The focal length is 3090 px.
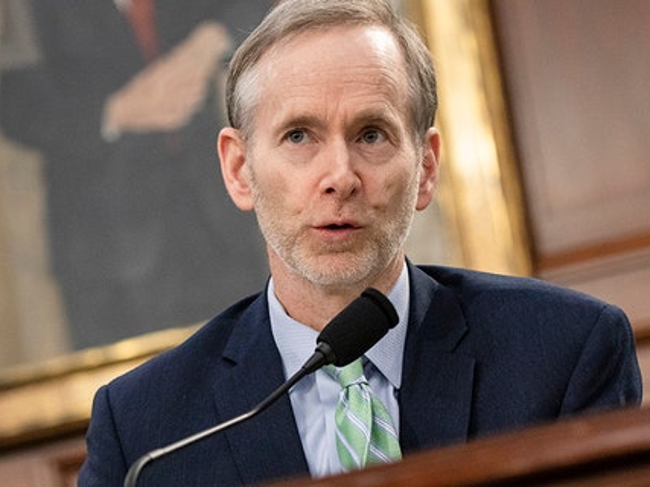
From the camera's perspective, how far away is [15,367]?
9.35m

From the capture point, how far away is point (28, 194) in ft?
30.9

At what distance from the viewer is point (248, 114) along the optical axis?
18.3 feet

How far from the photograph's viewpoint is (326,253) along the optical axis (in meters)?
5.22

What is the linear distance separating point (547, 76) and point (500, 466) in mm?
5925

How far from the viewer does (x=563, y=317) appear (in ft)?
17.2

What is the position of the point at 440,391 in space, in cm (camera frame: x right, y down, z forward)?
(19, 25, 514)

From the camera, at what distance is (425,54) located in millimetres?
5668

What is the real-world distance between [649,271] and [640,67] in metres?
0.58

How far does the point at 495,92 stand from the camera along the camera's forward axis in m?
8.71

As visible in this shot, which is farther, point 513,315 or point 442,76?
point 442,76

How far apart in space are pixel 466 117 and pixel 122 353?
1.31 meters

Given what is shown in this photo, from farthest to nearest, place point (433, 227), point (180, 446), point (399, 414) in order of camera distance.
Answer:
point (433, 227) > point (399, 414) > point (180, 446)

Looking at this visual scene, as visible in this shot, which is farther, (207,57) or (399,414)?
(207,57)

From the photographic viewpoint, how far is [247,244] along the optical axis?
914cm

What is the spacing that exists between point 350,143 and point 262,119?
10.3 inches

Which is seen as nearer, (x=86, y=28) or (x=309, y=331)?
(x=309, y=331)

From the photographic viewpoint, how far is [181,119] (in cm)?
926

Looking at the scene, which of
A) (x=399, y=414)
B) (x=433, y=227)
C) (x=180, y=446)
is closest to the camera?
(x=180, y=446)

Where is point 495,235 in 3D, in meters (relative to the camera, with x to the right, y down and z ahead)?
(0.47, -0.02, 8.59)

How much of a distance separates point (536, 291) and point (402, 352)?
0.26 m

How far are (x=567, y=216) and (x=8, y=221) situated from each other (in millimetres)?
1816

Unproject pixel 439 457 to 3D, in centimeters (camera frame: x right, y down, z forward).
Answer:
(11, 20, 296)
